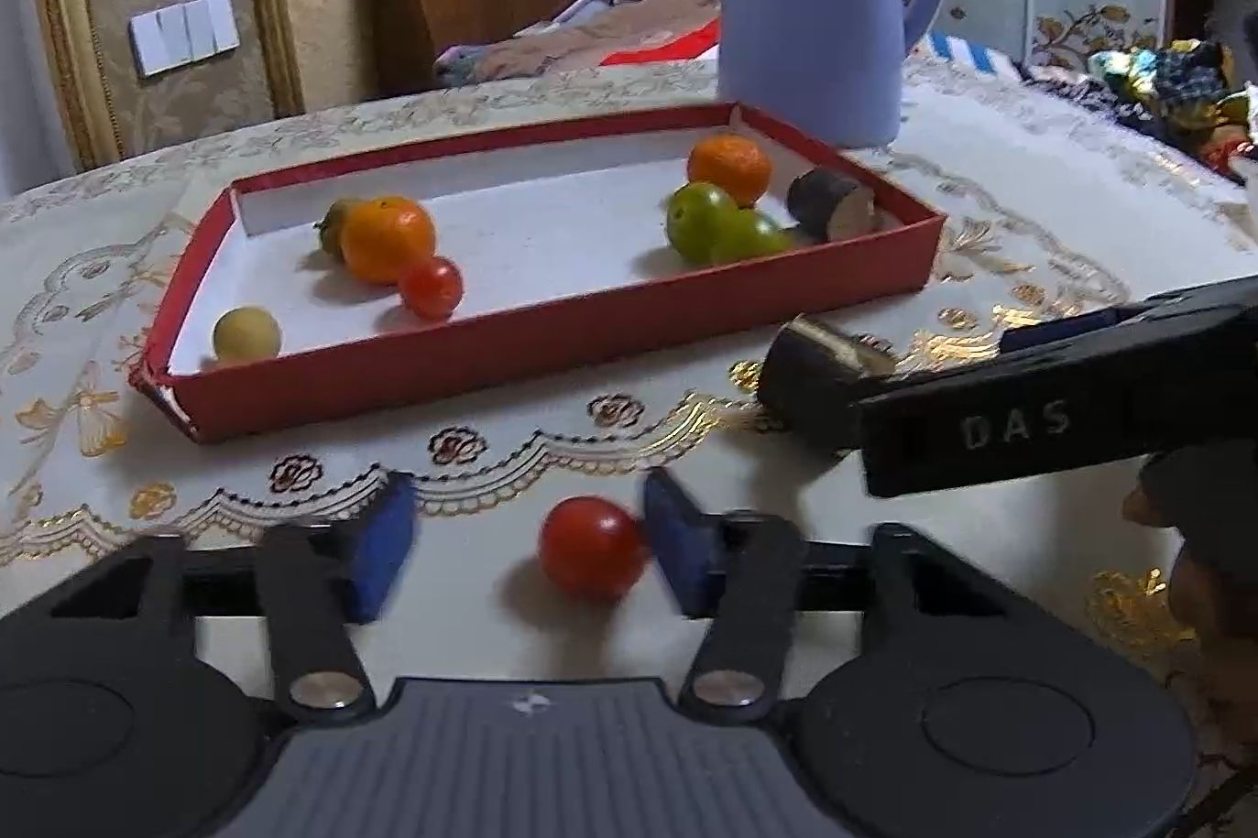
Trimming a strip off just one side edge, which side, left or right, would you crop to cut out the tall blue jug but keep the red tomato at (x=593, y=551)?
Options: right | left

right

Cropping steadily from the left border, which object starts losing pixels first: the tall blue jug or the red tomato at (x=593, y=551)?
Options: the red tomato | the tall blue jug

the red tomato

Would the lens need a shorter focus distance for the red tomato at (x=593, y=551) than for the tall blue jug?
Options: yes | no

yes

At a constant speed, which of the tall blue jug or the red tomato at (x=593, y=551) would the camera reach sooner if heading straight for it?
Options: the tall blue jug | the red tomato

the red tomato

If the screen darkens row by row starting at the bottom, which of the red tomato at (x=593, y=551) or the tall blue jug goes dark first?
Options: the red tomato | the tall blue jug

the red tomato

